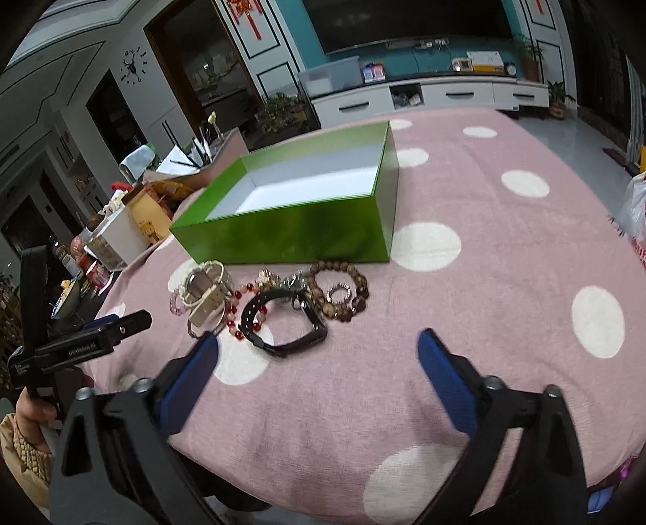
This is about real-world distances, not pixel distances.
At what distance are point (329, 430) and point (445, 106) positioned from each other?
202.9cm

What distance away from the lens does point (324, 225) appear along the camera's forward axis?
210 millimetres

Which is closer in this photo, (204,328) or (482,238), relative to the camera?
(482,238)

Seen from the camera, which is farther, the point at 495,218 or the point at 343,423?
the point at 495,218

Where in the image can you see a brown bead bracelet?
(339, 290)

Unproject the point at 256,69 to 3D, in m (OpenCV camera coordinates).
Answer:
(-0.564, -1.719, 1.674)

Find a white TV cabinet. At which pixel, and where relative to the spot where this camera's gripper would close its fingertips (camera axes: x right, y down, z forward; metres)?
[424, 97], offset (0.769, -1.252, 1.285)

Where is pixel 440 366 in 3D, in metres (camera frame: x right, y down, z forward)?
(0.049, 0.042, 0.087)

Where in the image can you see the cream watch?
(206,290)

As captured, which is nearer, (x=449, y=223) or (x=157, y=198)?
(x=449, y=223)

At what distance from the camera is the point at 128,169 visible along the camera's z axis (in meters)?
0.528

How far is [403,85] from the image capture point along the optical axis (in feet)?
4.726

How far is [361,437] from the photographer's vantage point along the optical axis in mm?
129

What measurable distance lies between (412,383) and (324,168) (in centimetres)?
34.1

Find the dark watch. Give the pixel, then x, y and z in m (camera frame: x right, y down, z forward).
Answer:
[283, 323], at (-0.033, 0.055, 0.216)

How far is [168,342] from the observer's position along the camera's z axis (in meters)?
0.249

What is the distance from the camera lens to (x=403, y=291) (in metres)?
0.197

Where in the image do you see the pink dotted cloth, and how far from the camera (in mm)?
(505,282), 162 mm

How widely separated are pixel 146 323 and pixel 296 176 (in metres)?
0.331

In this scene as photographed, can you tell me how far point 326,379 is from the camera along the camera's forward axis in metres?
0.167

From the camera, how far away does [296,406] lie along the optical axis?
6.24 inches

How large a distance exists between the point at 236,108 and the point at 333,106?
228.7 cm
